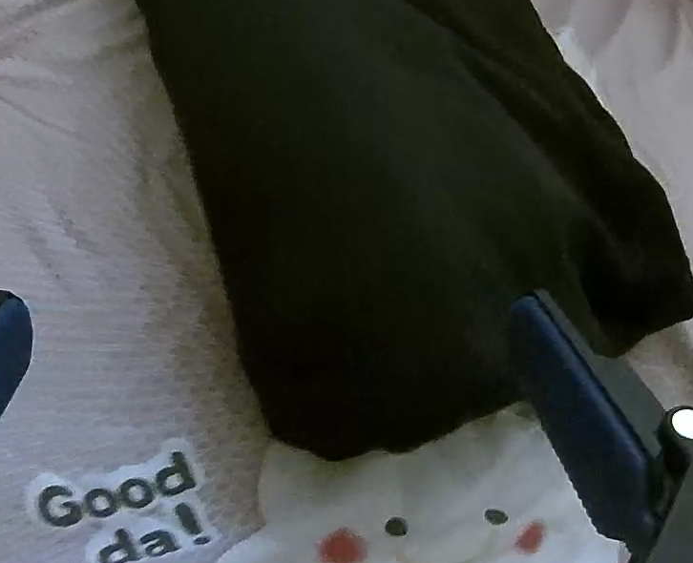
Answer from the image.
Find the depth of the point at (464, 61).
215 millimetres

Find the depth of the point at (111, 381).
162 millimetres

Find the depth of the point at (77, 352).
162 millimetres

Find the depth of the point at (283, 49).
172 millimetres

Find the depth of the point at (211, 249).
196 millimetres

